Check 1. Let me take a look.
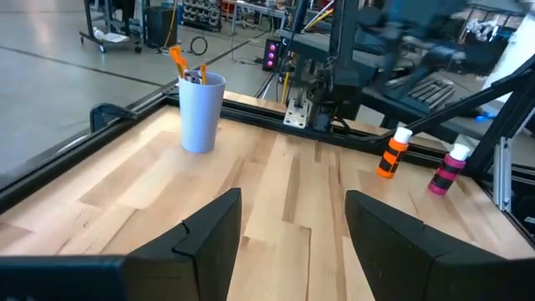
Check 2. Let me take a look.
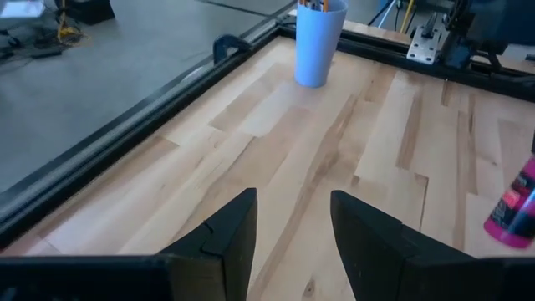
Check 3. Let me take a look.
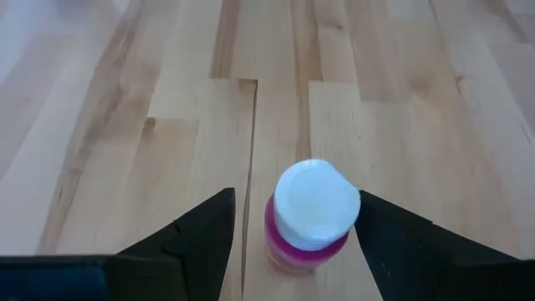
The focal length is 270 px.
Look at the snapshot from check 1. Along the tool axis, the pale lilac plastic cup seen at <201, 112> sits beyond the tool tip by 34.4 cm.
